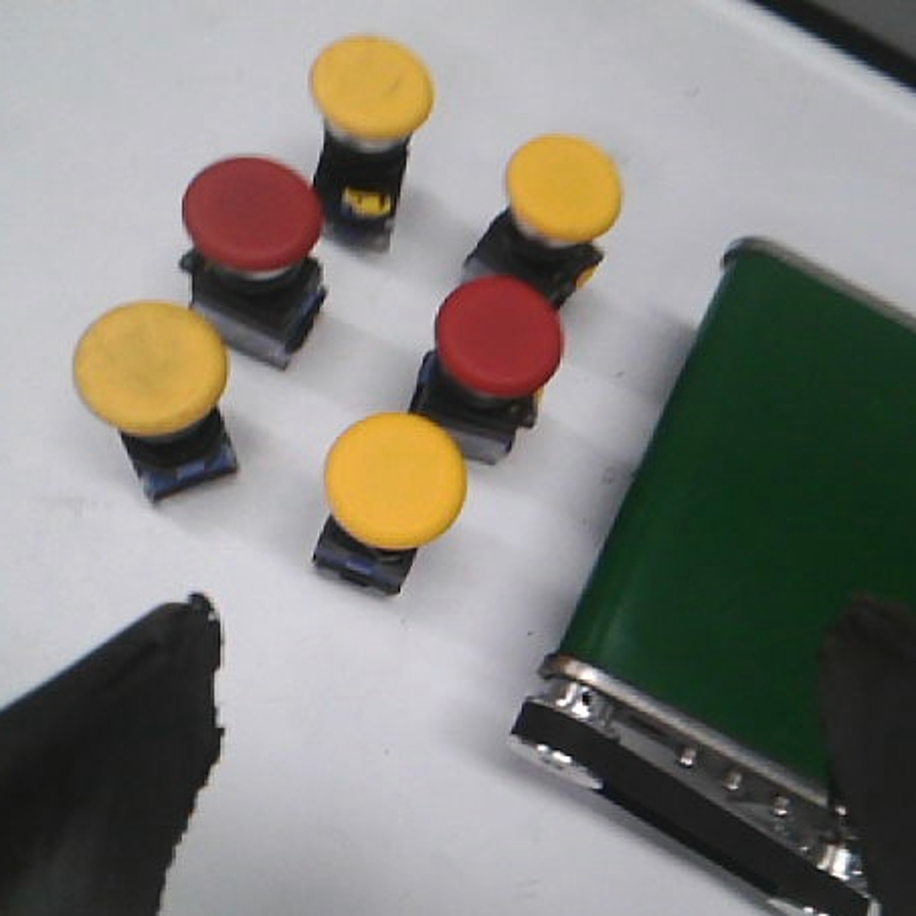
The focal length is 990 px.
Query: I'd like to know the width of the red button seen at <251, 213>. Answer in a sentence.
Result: Measured across, the red button seen at <251, 213> comes to 0.038 m.
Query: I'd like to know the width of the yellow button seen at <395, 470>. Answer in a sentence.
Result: Measured across, the yellow button seen at <395, 470> comes to 0.037 m.
